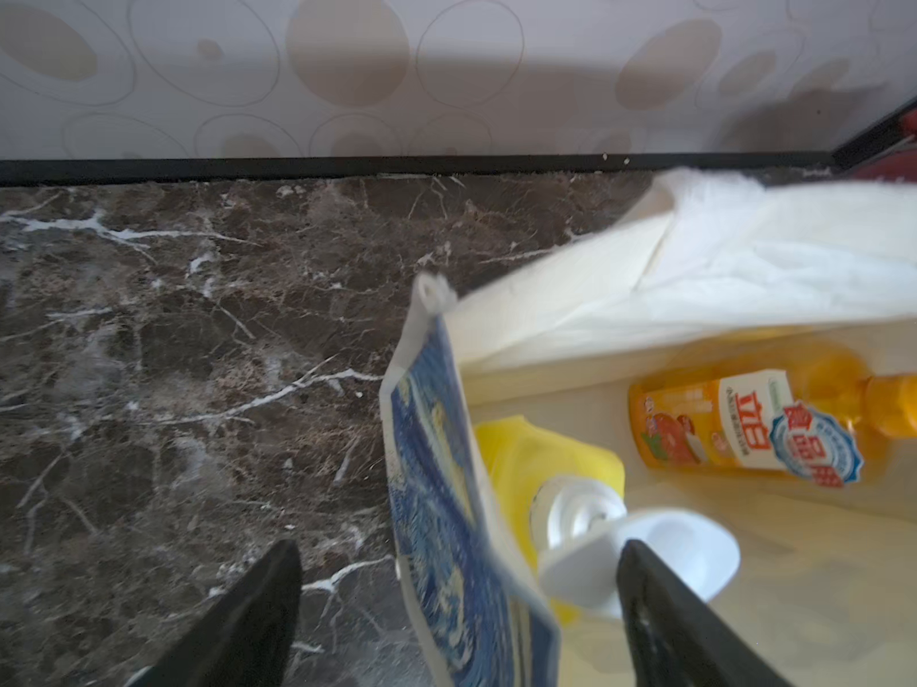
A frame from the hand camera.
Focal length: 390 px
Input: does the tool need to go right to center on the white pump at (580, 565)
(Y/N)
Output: Y
